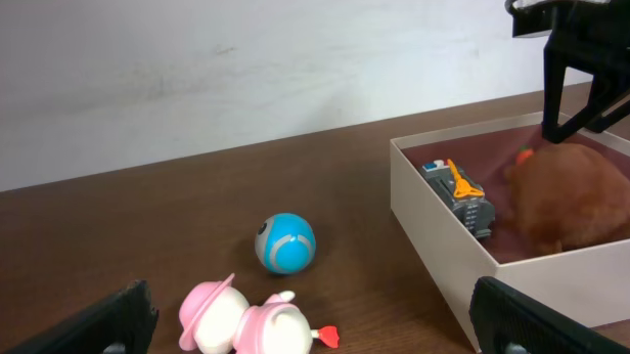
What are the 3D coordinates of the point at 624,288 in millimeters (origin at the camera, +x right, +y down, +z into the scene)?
(219, 78, 231)

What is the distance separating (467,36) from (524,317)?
63.8 centimetres

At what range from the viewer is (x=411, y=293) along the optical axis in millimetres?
296

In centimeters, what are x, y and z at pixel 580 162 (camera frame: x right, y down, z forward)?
(23.6, -1.3, 29.1)

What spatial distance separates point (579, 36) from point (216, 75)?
19.13 inches

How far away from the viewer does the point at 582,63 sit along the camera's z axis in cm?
24.5

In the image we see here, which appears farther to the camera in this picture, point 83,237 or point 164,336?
point 83,237

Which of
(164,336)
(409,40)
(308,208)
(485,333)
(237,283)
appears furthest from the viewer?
(409,40)

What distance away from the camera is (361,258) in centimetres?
34.1

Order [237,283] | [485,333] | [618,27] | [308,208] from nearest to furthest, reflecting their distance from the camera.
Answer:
[485,333] < [618,27] < [237,283] < [308,208]

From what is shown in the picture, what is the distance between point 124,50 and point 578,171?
0.612 meters

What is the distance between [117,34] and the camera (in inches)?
19.98

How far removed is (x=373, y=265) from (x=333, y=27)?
0.404 meters

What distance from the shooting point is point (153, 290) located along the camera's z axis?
33.9 centimetres

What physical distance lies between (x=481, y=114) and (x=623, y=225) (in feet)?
1.238

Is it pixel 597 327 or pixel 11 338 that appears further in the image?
pixel 11 338

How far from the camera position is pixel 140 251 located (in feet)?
1.300

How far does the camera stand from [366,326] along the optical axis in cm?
27.3

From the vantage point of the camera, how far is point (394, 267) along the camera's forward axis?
32.5 centimetres

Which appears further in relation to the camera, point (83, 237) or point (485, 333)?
point (83, 237)

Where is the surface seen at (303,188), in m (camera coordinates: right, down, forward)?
(-0.017, 0.017, 0.470)

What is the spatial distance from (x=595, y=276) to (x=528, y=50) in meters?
0.556

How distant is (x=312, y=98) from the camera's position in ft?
1.989
